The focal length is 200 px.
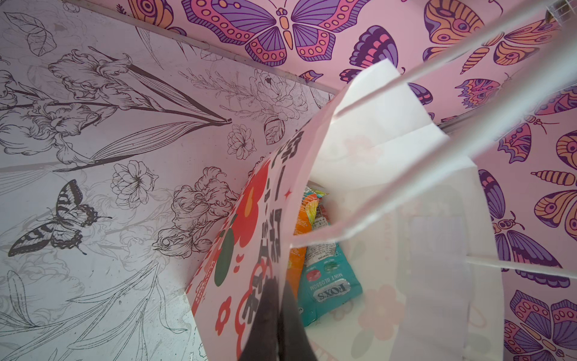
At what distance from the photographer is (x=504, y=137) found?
63.5 centimetres

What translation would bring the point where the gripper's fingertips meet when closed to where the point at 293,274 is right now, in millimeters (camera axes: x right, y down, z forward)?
(20, 54, 139)

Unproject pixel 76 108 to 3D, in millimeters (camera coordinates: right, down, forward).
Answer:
(-278, -88, 280)

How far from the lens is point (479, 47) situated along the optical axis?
460 mm

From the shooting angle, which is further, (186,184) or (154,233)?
(186,184)

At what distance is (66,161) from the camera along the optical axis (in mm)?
262

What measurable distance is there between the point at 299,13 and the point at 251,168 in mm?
281

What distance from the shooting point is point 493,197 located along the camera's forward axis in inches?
25.36

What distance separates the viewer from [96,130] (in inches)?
11.19

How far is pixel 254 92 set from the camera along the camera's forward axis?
1.369 feet

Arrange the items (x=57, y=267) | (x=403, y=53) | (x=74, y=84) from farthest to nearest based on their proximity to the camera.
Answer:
(x=403, y=53), (x=74, y=84), (x=57, y=267)

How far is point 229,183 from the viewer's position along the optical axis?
0.348 meters

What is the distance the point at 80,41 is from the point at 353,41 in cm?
48.1

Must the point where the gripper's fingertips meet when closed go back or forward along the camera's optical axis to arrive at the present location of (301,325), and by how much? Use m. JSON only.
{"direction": "back", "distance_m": 0.027}

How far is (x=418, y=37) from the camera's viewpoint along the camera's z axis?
16.91 inches

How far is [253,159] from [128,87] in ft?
0.727

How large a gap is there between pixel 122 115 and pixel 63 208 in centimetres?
13.7

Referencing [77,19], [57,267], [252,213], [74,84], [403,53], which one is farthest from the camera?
[403,53]

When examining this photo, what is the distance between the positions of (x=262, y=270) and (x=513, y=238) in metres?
0.876

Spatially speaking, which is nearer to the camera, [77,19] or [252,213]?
[252,213]

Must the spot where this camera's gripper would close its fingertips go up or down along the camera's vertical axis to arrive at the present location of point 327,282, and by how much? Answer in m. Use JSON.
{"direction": "down", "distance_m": 0.060}

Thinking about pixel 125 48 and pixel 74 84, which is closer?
pixel 74 84

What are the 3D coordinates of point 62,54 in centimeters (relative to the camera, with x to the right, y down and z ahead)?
(-30.6, -16.3, 28.8)

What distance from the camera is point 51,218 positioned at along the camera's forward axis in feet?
0.799

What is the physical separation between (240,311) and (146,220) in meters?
0.237

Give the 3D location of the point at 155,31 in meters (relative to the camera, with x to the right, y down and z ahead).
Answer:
(-0.216, -0.242, 0.360)

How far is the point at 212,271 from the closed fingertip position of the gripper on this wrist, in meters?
0.103
